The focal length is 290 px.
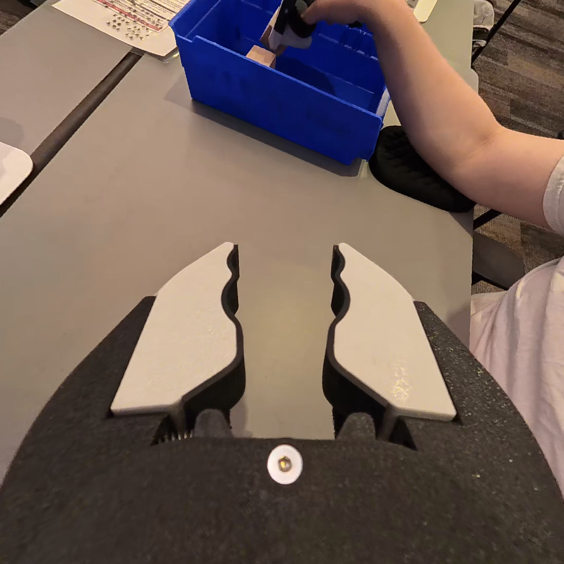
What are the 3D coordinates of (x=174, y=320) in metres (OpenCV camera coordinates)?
(-0.031, 0.011, 0.085)

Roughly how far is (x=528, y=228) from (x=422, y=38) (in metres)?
1.545

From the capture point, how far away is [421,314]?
0.088 meters

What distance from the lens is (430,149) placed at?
0.400 metres

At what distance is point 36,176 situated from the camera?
1.134 ft

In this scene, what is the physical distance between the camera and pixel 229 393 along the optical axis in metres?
0.075

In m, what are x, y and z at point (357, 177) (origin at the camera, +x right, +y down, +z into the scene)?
(0.117, -0.161, 0.429)

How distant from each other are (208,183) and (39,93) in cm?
26.3

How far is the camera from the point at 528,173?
34.5 cm

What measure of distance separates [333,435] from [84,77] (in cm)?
57.8

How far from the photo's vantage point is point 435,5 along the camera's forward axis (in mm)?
695

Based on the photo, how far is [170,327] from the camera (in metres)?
0.083

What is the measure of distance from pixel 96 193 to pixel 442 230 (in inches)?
18.77

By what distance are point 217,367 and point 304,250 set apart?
311 millimetres

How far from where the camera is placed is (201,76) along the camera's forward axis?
1.237 ft

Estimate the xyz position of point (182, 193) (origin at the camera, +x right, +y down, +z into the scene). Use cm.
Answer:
(-13.0, -11.7, 37.0)

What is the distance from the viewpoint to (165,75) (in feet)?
1.406

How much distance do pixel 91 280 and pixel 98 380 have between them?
0.301m
